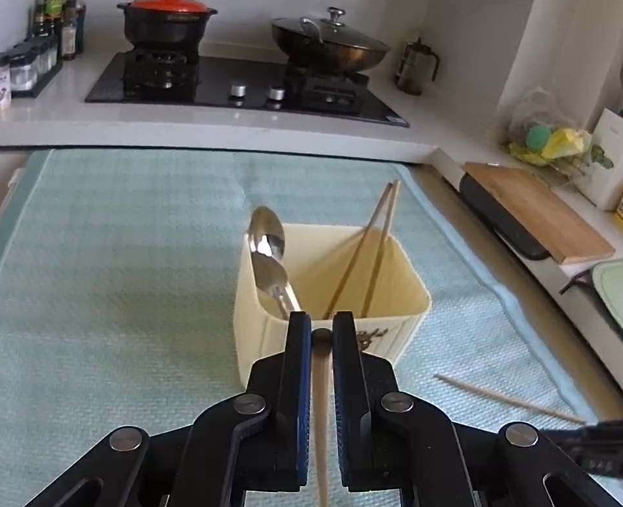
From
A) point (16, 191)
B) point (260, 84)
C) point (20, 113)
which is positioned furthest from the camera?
point (260, 84)

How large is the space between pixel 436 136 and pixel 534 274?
1.465ft

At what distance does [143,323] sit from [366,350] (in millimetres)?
246

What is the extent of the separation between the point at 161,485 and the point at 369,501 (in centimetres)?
32.3

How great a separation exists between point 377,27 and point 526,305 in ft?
3.504

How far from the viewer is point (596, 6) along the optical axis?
74.6cm

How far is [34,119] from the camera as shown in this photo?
59.8cm

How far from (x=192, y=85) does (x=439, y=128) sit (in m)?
0.648

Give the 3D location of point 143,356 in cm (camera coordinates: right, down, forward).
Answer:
(-17.5, 11.0, 38.7)

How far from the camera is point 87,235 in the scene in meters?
0.499

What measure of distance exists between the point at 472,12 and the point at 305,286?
42.58 inches

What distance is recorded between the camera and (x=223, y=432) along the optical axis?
73 mm

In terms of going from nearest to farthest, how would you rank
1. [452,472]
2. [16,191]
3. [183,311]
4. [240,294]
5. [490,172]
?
1. [452,472]
2. [240,294]
3. [183,311]
4. [16,191]
5. [490,172]

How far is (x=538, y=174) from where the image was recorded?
92.0 centimetres

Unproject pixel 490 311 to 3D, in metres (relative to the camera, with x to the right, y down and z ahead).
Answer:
(0.269, 0.091, 0.563)

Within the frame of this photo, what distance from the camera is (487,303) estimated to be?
56.7 centimetres

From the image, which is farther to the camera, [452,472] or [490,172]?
[490,172]

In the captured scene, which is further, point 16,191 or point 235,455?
point 16,191

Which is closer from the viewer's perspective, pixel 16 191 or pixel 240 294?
pixel 240 294

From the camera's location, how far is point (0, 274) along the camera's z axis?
40.1 cm

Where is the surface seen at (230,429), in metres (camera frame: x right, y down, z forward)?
(-0.016, 0.035, 0.074)

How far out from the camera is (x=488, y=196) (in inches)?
29.08

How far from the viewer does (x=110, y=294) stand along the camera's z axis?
1.433 ft
